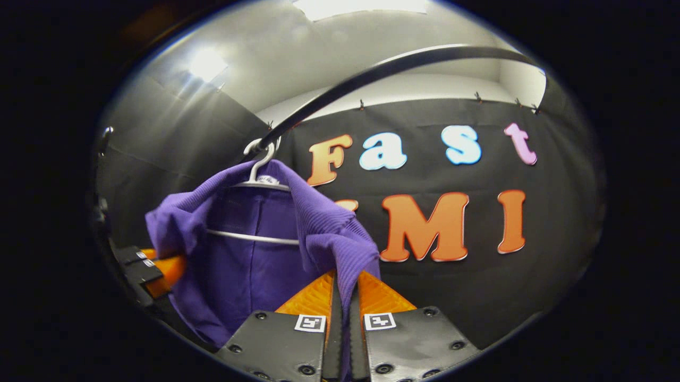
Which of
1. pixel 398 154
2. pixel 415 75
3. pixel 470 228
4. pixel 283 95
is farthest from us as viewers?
pixel 283 95

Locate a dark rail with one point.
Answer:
(372, 74)

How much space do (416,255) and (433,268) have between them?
108 mm

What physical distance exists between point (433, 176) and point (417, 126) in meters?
0.37

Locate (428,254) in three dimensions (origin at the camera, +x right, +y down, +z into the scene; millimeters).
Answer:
(390, 303, 646)

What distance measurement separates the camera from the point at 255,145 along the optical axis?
0.30 m

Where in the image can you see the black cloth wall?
(532, 254)

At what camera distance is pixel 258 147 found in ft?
0.96

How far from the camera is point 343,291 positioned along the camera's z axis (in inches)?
3.89

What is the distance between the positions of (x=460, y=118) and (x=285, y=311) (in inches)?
45.44

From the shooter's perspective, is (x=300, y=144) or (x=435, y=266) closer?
(x=435, y=266)

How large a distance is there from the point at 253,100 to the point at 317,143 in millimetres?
1634

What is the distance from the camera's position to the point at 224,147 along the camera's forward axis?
0.83 meters

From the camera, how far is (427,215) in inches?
27.62

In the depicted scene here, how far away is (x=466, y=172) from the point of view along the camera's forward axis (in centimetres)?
65.8

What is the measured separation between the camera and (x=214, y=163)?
0.79m

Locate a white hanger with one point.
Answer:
(255, 182)

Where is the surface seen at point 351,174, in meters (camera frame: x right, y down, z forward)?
(0.059, -0.130, 0.952)

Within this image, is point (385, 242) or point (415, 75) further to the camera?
point (415, 75)

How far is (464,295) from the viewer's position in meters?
0.49
